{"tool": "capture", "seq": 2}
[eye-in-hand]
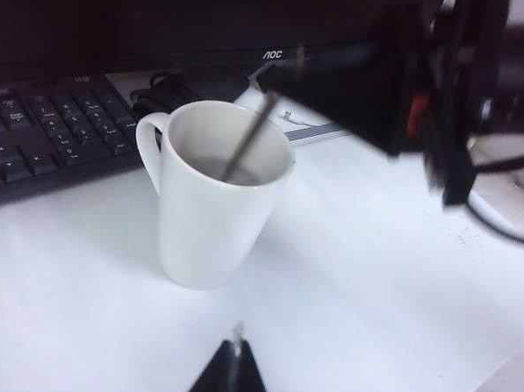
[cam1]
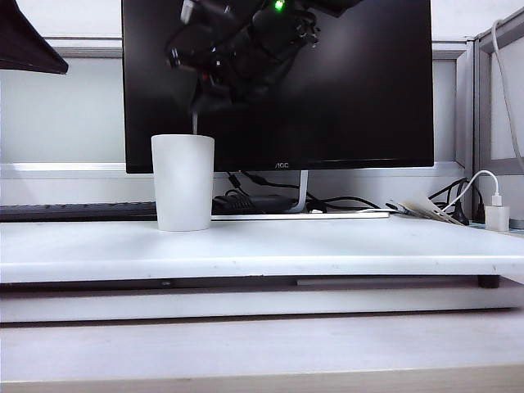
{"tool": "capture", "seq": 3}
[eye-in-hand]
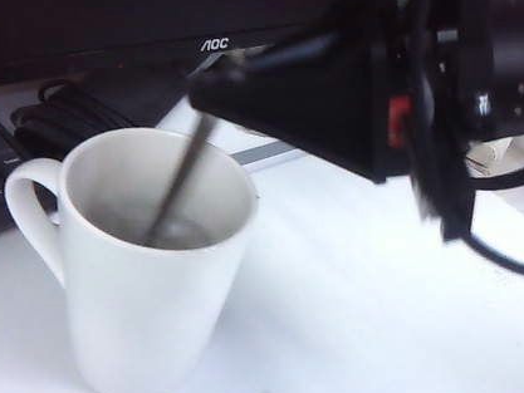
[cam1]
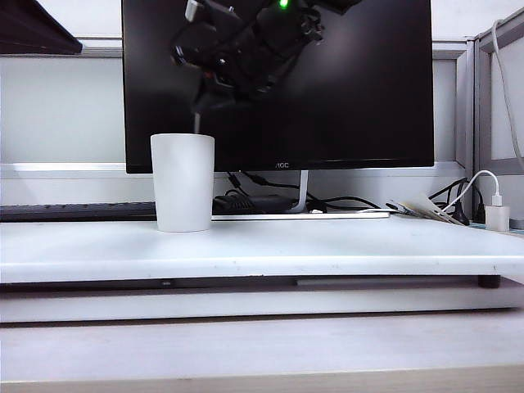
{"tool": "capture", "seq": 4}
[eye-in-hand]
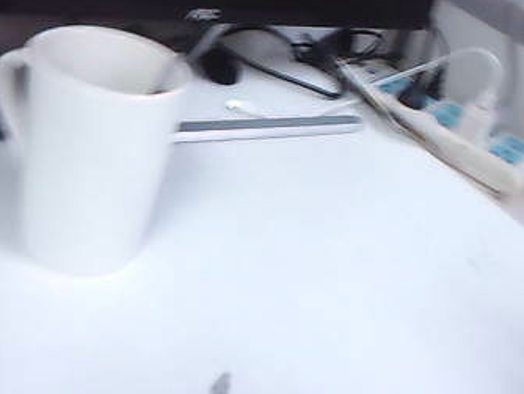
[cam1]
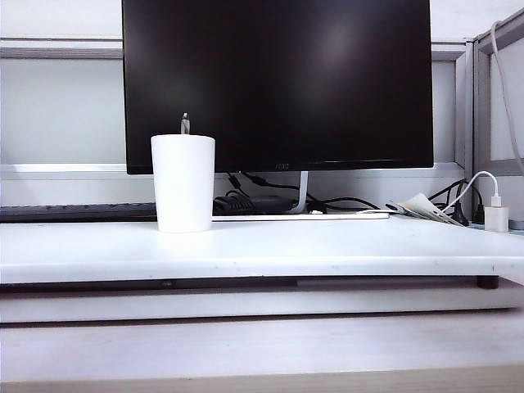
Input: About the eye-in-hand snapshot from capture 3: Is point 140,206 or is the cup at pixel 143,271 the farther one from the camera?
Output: point 140,206
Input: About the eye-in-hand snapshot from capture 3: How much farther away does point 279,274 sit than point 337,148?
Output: around 17.4cm
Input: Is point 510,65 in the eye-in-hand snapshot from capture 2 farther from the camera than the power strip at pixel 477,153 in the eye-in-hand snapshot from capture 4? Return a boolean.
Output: false
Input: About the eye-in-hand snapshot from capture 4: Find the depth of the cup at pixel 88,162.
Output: around 36.8cm
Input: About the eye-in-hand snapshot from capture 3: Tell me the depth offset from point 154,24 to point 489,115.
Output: around -19.0cm
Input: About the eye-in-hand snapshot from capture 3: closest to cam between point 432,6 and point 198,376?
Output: point 432,6
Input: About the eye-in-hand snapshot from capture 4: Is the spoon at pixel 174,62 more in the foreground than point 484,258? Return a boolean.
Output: true
